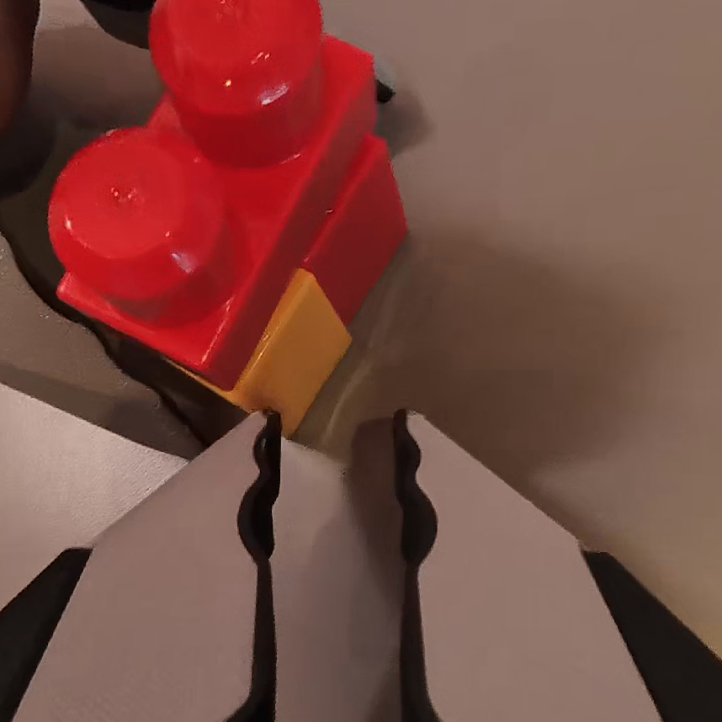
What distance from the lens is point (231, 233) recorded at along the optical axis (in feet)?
0.387

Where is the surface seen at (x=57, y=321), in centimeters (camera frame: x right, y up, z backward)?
(-6.4, 0.7, -14.5)

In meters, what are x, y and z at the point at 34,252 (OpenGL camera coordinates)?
(-0.098, 0.030, -0.209)

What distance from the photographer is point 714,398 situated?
0.520ft

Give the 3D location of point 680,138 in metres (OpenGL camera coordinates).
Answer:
(0.077, 0.051, -0.180)

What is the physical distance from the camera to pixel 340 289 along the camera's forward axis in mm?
159

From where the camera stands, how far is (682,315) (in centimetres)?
16.6

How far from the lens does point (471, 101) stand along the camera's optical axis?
194 millimetres

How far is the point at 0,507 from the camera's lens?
0.604ft

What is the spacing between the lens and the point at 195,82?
0.108 m

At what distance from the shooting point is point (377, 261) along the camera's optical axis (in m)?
0.171

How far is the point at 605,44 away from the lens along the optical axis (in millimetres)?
192
